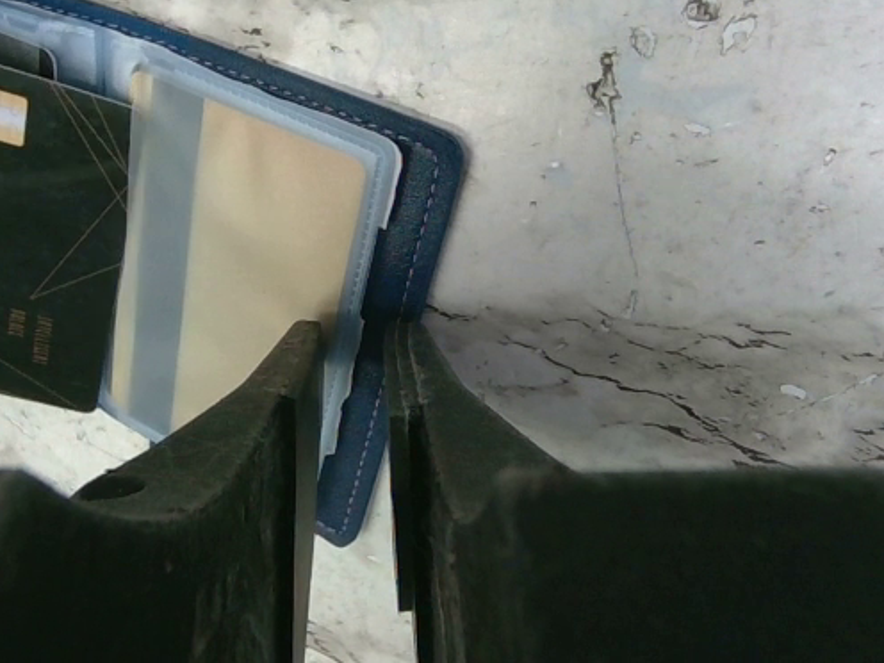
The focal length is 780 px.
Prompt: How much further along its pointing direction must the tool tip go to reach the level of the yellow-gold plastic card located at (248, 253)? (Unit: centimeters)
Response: 1.5cm

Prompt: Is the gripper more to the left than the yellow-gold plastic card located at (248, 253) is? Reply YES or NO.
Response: NO

